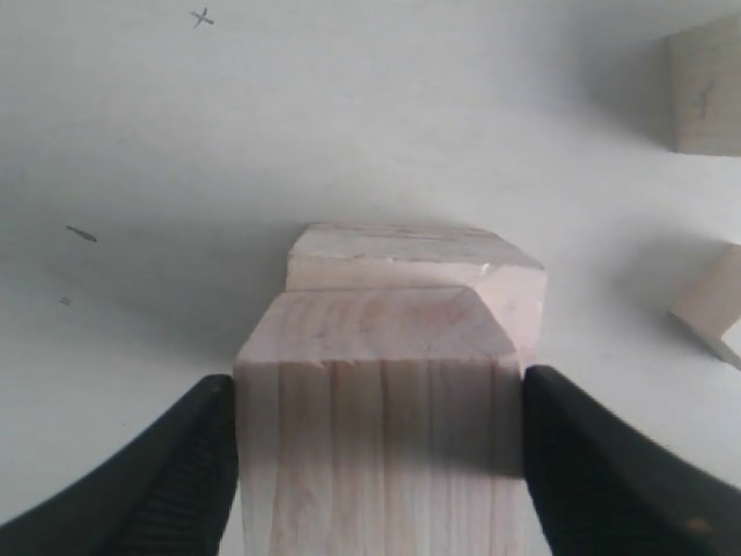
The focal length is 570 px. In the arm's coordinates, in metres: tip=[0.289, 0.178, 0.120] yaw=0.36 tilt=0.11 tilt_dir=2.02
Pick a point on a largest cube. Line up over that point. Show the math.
Largest cube: at (411, 258)
Spot straight below the gripper: (376, 415)
Offset right in the image: about 0.012 m
Offset up in the image: about 0.018 m
Image right, in the arm's axes = (cos(yaw), sin(yaw)) = (cos(0.36), sin(0.36)) = (0.936, 0.352)
Image up, in the arm's axes = (-sin(yaw), cos(yaw)) = (-0.352, 0.936)
Move = offset right * image right + offset up * image up = 0.012 * (0.936, 0.352) + 0.018 * (-0.352, 0.936) = (0.005, 0.021) m
Target = tip + move = (0.289, 0.178) + (0.005, 0.021) = (0.294, 0.199) m
Distance to move = sqrt(0.005^2 + 0.021^2) = 0.022 m
Lined up before moving (within 0.02 m)? 0.022 >= 0.02, so no
